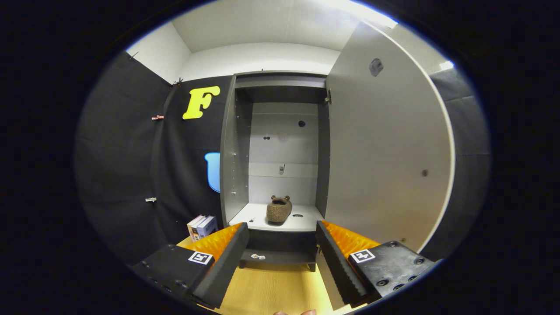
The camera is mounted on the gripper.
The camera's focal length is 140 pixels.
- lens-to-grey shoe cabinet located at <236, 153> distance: 53.6 centimetres
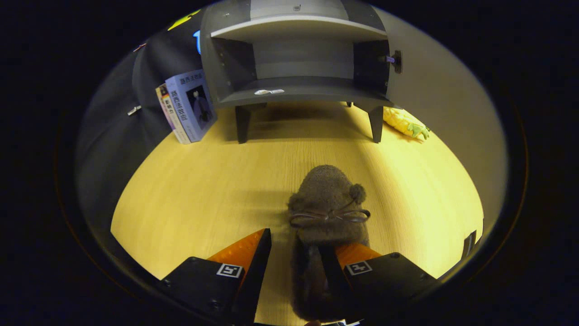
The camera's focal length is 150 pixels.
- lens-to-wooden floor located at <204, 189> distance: 23.4 centimetres
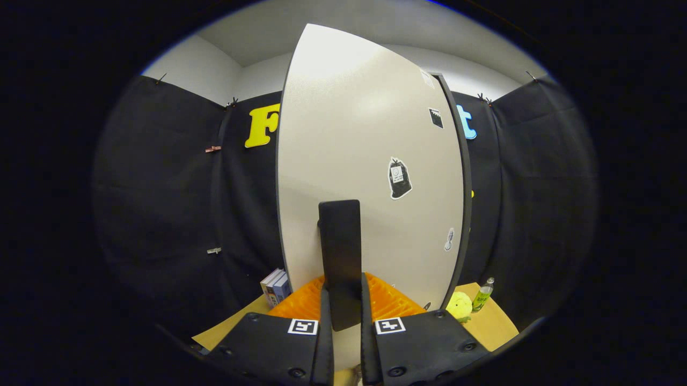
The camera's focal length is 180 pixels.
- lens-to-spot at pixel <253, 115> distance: 40.2 centimetres
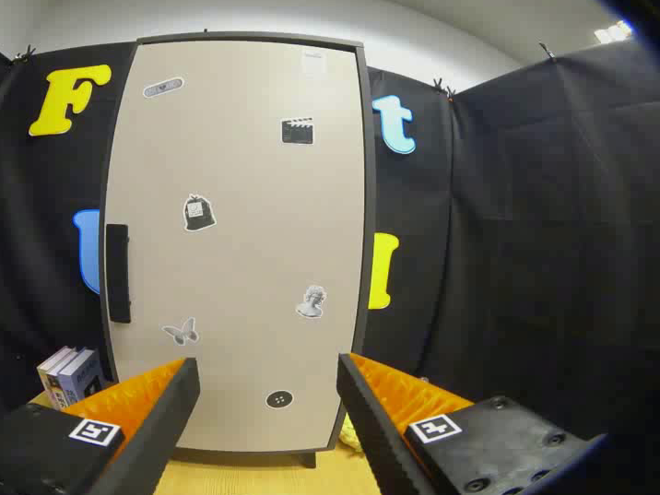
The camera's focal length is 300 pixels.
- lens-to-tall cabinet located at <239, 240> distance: 37.6 centimetres
